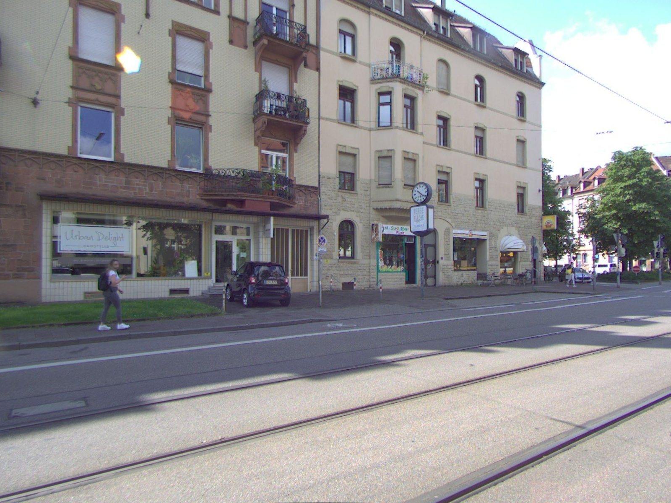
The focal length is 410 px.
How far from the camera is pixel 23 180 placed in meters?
13.8

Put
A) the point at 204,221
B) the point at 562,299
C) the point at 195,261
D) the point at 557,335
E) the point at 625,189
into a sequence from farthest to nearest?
1. the point at 625,189
2. the point at 195,261
3. the point at 562,299
4. the point at 204,221
5. the point at 557,335

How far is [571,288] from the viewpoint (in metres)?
24.9

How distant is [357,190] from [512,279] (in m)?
15.4

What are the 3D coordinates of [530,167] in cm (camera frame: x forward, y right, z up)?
(3265, 1522, 628)

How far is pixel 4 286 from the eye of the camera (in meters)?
13.5

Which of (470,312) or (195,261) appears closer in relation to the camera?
(470,312)

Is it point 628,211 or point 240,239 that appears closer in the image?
point 240,239

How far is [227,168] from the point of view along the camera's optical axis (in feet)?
59.3

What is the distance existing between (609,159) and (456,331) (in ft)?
147

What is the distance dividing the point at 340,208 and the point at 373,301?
22.7 ft

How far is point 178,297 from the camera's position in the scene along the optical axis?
535 inches

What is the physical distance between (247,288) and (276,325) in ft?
12.6

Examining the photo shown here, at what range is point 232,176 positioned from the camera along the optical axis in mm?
18267

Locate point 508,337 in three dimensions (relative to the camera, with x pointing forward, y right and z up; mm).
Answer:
(8502, 3532, -1683)

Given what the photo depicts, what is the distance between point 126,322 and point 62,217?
32.9 feet

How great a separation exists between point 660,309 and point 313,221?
14.0 m

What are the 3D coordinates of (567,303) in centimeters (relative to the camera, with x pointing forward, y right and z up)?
(1653, 914, -198)

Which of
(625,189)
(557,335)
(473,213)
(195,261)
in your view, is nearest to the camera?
(557,335)

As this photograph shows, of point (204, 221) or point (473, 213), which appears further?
point (473, 213)

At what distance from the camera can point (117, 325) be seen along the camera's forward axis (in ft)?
32.0

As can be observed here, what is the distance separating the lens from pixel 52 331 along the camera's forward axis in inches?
347

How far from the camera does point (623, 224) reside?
4473 centimetres
